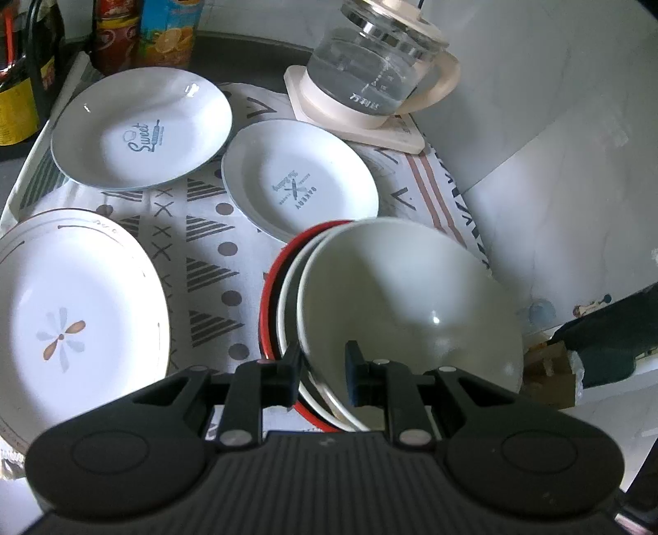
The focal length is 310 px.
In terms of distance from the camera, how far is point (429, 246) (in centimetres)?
20.3

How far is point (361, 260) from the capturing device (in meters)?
0.195

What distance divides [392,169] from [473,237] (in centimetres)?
16.4

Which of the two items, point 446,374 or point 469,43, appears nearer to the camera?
point 446,374

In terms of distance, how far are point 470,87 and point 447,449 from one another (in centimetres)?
73.1

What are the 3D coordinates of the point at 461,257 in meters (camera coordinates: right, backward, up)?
(0.094, -0.199, 0.012)

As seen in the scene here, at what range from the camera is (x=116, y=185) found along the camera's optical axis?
9.19 inches

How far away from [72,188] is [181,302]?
0.552 ft

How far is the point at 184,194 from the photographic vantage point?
26.7 centimetres

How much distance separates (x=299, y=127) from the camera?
332 millimetres

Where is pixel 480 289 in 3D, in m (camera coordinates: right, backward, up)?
(0.107, -0.195, -0.011)

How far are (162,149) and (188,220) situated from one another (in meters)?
0.097

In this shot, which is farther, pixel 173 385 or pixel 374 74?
pixel 374 74

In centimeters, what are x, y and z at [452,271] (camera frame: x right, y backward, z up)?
(8.8, -20.3, 0.2)

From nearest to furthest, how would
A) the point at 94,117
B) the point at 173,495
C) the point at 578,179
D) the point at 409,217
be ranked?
the point at 173,495 < the point at 94,117 < the point at 409,217 < the point at 578,179

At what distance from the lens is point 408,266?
0.207 m

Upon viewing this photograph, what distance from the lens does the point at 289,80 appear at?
14.99 inches

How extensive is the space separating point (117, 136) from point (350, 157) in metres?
0.275

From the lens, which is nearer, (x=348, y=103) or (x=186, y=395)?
(x=186, y=395)

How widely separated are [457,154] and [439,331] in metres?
0.767

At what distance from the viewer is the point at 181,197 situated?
26.4 centimetres

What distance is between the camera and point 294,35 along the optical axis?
376 millimetres

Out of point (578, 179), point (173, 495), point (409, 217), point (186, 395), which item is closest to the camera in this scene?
point (173, 495)
